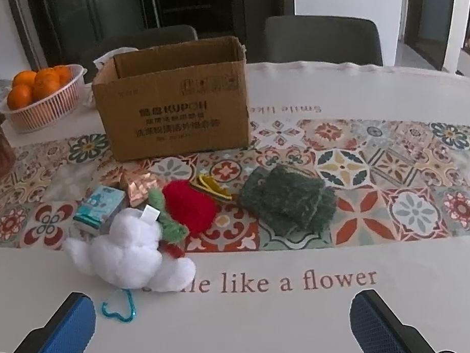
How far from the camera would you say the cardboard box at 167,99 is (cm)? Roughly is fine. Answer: I'd say 44 cm.
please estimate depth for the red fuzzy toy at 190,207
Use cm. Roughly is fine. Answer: Maybe 38 cm.
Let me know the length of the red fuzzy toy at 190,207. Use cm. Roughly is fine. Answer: Roughly 8 cm.
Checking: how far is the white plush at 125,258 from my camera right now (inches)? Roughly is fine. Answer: The white plush at 125,258 sits about 13 in away.
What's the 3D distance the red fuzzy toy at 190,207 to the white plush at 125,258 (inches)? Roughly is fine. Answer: ~4 in
